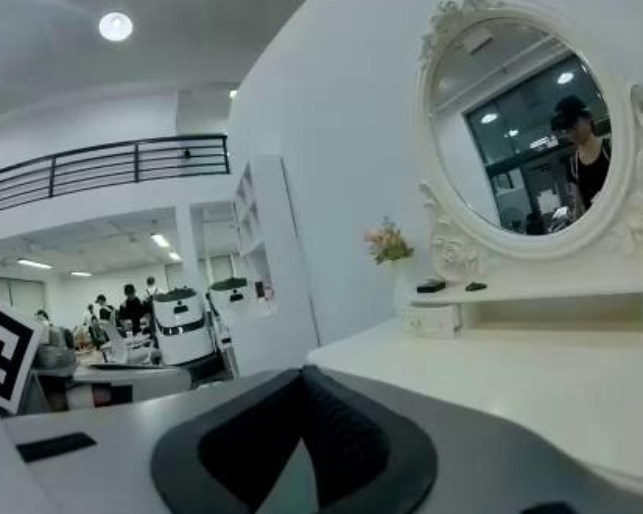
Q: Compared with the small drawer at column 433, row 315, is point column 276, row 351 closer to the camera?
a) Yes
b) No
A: b) No
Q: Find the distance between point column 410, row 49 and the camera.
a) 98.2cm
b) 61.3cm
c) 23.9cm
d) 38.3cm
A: b) 61.3cm
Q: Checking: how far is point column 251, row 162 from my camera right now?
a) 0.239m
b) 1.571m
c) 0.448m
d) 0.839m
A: b) 1.571m
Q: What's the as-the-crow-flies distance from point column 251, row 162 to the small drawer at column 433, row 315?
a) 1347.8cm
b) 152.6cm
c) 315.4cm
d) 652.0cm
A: b) 152.6cm
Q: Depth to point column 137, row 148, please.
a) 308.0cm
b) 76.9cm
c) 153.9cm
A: a) 308.0cm
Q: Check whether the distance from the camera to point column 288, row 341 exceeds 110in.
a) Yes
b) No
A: b) No
